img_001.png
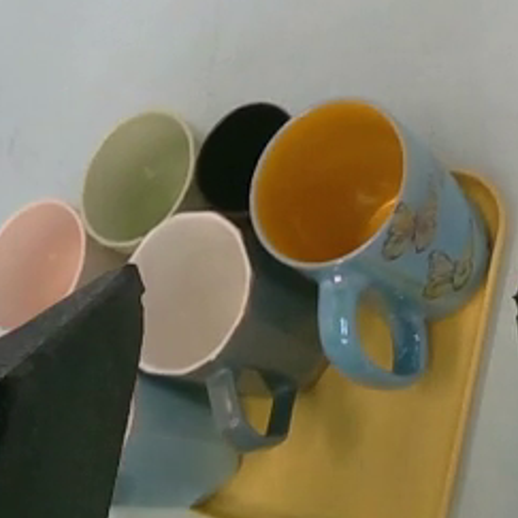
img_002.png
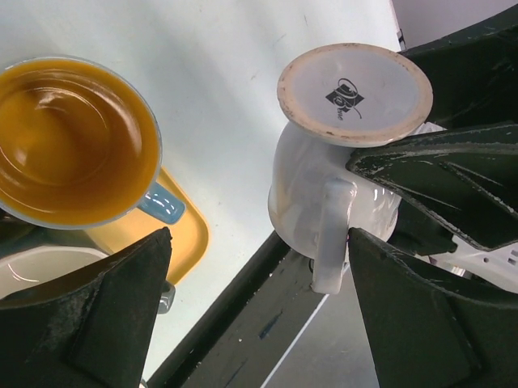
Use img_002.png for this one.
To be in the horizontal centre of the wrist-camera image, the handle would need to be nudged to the left.
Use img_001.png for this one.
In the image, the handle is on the right.
